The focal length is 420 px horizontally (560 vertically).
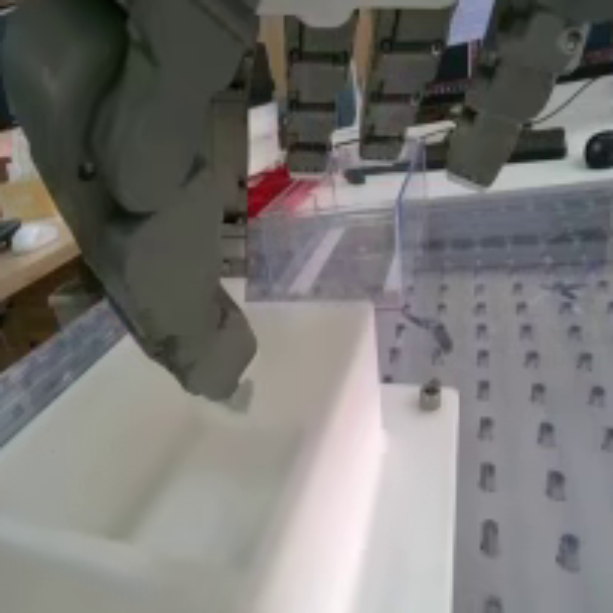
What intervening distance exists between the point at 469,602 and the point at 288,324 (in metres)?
0.098

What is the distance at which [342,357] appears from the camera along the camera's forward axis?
152 millimetres

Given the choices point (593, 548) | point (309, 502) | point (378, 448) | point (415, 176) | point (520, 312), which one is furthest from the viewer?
point (415, 176)

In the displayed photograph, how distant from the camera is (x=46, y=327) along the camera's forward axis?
97.40 inches

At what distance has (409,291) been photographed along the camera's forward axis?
1.019 ft

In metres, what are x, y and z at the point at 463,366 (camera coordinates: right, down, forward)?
(0.086, 0.025, 0.227)

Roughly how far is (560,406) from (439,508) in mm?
83

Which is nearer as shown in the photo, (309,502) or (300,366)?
(309,502)

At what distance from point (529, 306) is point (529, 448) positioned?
0.110 meters

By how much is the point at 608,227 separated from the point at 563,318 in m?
0.138

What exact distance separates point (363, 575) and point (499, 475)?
69 mm

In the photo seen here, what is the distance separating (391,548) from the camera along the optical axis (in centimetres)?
14.2

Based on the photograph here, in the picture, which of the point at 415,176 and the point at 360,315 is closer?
the point at 360,315

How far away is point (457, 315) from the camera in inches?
10.68

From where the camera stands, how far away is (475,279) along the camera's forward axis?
0.307 meters

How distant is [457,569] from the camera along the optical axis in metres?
0.142

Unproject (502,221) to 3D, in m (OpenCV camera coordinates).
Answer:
(0.184, -0.060, 0.388)

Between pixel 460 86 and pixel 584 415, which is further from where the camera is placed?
pixel 460 86

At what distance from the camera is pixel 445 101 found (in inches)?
40.17

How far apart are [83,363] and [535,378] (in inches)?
12.21

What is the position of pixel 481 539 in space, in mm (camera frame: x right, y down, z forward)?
(63, 63, 149)

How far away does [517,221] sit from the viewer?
38.1 centimetres

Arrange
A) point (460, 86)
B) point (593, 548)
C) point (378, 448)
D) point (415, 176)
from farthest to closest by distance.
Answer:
point (460, 86)
point (415, 176)
point (378, 448)
point (593, 548)
